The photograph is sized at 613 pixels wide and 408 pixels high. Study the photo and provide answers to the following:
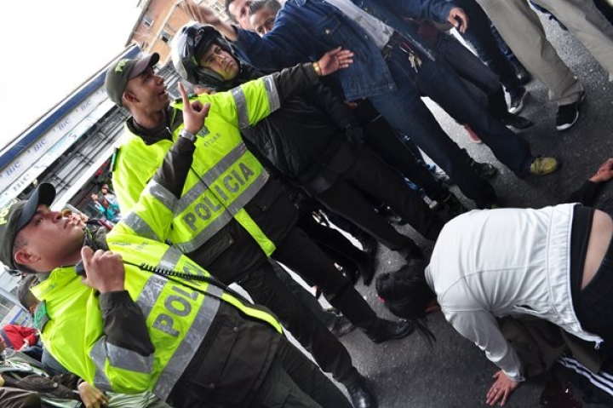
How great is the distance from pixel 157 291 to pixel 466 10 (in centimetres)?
283

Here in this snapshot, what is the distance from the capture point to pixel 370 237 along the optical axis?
3525 millimetres

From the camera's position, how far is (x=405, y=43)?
2.43 m

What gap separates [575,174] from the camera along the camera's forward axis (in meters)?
2.55

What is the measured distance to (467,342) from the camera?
7.64 ft

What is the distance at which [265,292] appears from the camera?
90.7 inches

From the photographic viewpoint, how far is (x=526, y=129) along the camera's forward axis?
10.3ft

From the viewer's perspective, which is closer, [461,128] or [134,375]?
[134,375]

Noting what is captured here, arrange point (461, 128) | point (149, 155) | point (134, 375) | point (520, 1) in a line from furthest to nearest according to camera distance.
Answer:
1. point (461, 128)
2. point (520, 1)
3. point (149, 155)
4. point (134, 375)

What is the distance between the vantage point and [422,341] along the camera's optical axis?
2557mm

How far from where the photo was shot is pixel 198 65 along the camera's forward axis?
7.63 feet

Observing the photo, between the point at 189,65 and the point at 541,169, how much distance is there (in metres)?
2.28

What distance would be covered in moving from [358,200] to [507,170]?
48.5 inches

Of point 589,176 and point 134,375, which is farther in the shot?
point 589,176

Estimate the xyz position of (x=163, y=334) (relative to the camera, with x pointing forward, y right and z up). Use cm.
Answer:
(151, -52, -48)

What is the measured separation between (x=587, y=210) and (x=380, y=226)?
1.43 m

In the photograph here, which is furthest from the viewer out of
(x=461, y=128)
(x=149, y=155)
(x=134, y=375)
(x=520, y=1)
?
(x=461, y=128)

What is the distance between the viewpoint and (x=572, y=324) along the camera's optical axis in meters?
1.38

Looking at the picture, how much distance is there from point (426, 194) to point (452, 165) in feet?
1.44

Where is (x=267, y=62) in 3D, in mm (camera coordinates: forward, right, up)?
(2457, -231, 844)

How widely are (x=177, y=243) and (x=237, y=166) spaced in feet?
1.66

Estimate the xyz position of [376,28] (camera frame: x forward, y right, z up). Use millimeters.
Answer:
(2369, 404, 1010)
